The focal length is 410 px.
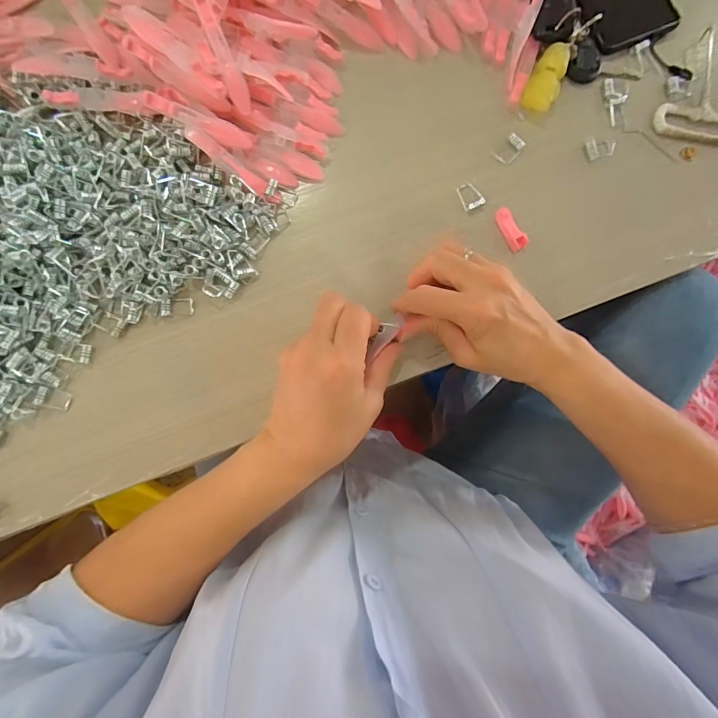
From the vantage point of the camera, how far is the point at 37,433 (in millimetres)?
294

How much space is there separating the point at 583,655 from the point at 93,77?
0.47m

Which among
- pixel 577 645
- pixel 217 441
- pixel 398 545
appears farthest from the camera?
pixel 217 441

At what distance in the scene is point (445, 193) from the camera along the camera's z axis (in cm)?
32.2

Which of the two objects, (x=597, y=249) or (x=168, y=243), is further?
(x=597, y=249)

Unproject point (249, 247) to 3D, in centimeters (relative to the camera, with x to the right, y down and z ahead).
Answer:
(-8.2, -8.4, 30.7)

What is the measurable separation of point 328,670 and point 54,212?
331 mm

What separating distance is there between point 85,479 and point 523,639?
11.92 inches

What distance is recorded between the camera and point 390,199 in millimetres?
318

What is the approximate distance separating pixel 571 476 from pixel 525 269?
196 mm

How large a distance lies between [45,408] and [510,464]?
39.5 centimetres

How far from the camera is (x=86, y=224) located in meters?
0.29

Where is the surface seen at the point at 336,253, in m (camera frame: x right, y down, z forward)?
(-0.017, -0.082, 0.317)

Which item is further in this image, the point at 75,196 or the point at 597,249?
the point at 597,249

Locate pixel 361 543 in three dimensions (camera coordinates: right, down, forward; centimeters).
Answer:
(0.2, 12.6, 27.7)

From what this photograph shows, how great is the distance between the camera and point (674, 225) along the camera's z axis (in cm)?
33.7

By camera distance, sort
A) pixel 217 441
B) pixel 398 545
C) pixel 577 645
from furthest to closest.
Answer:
pixel 217 441
pixel 398 545
pixel 577 645

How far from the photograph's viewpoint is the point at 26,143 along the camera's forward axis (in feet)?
0.93

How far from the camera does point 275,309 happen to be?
0.31m

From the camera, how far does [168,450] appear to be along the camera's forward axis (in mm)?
303

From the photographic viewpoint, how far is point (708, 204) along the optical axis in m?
0.34

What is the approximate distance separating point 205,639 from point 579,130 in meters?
0.44
